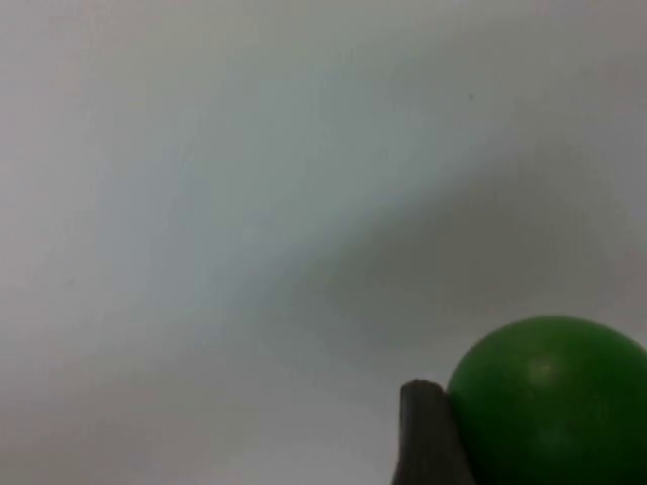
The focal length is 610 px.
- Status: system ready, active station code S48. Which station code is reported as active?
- The active station code is S48.
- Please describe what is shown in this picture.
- The picture shows a rounded green object beside a dark finger-like part in the lower right, against a plain, pale grey background with soft shadows.
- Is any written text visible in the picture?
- No, none is visible
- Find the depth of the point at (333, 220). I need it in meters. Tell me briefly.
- It's 0.248 meters away.
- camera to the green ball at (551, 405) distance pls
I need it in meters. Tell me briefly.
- That's 0.099 meters.
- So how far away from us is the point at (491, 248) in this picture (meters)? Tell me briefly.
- Approximately 0.249 meters.
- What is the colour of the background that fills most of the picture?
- Light grey
